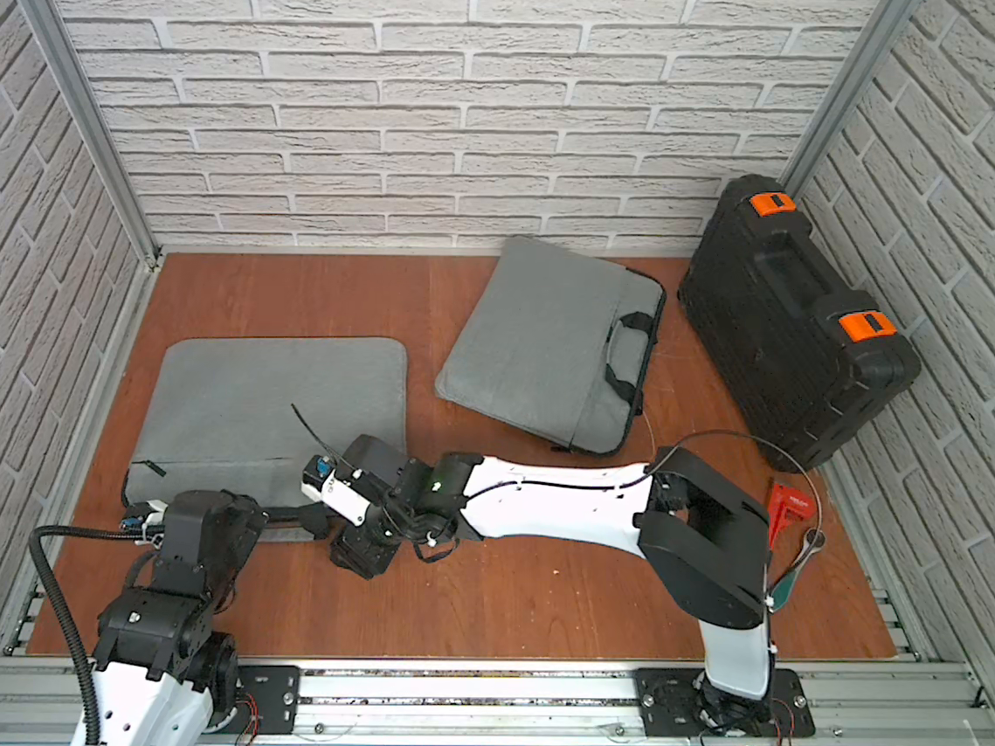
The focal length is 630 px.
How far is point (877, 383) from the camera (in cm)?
74.0
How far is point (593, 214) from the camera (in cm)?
120.9
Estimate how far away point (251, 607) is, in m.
0.827
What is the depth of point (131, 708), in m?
0.508
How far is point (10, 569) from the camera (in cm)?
86.7
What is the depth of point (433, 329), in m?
1.120
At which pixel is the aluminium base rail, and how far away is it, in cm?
(8, 701), 76.8 cm
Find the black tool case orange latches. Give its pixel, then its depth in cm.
(800, 355), 84.2 cm
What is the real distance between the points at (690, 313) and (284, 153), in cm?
76.2
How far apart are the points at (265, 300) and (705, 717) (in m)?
0.897
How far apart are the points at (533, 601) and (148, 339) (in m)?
0.757
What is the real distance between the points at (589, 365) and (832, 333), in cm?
34.2
